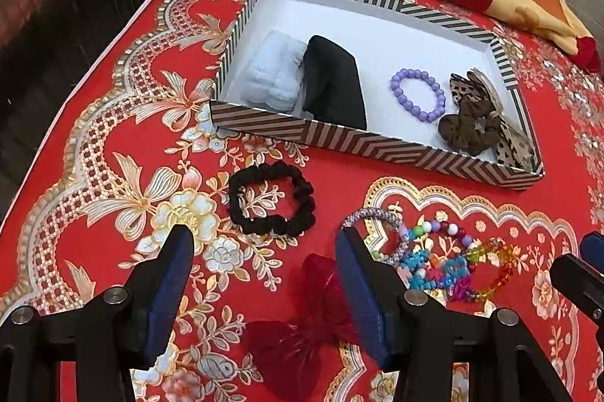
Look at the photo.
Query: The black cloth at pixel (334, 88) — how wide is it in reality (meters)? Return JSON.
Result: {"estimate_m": 0.050}
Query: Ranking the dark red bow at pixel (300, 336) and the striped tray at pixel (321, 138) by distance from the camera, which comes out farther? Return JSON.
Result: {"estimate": "striped tray"}
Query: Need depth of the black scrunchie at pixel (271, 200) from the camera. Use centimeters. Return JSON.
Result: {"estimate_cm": 25.3}
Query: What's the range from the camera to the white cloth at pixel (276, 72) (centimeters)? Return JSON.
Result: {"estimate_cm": 26.9}
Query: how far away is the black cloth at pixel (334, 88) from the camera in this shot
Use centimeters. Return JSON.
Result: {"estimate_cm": 25.7}
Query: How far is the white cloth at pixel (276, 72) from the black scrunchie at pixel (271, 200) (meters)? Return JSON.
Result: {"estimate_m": 0.105}
